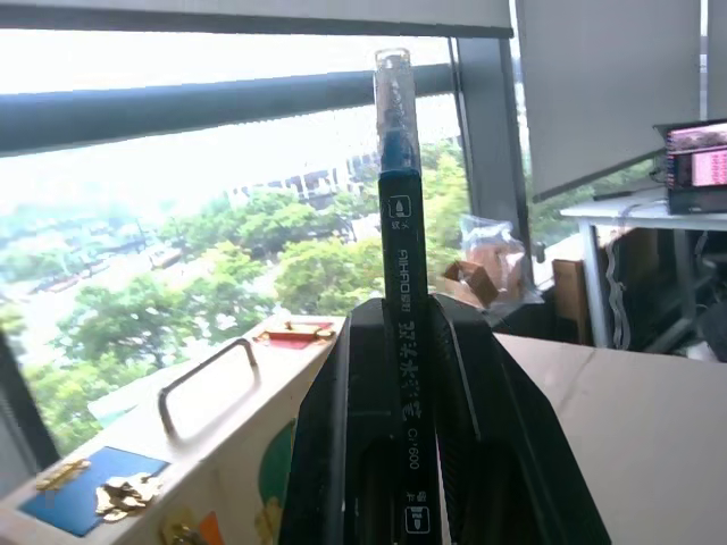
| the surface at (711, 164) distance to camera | 111.1 cm |
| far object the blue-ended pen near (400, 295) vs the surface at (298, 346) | the surface at (298, 346) |
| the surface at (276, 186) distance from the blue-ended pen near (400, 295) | 104.2 cm |
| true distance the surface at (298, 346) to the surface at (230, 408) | 9.8 cm |
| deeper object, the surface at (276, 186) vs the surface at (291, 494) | the surface at (276, 186) |
